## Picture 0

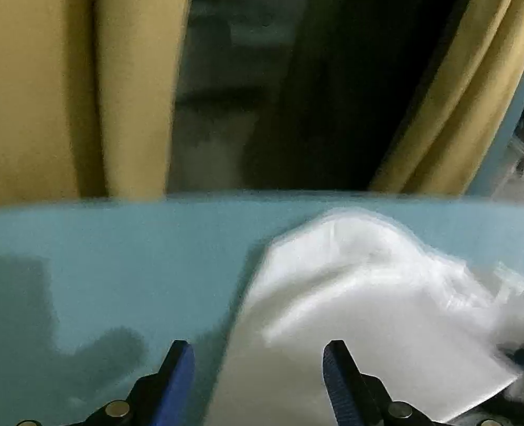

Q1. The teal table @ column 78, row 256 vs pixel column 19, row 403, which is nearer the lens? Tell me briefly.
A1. Pixel column 19, row 403 is in front.

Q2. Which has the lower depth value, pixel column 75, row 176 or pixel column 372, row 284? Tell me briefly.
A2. Going with pixel column 372, row 284.

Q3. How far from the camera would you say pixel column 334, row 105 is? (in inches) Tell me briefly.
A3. Depth: 37.7 inches.

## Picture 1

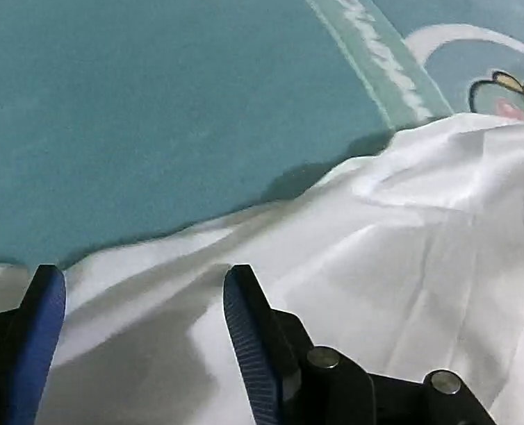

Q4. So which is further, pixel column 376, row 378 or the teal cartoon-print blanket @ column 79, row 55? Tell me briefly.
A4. The more distant is the teal cartoon-print blanket @ column 79, row 55.

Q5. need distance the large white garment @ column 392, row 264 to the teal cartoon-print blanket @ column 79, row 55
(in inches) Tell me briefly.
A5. Roughly 6.7 inches in a straight line.

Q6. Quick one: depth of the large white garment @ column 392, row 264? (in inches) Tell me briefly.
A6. Maybe 6.9 inches.

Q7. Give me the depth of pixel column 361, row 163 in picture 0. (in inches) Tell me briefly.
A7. About 38.6 inches from the camera.

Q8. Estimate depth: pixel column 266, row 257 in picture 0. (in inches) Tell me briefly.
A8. Depth: 7.6 inches.

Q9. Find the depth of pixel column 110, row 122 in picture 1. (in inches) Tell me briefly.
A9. Approximately 6.6 inches.

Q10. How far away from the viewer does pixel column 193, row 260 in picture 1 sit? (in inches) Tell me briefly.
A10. 5.7 inches or so.

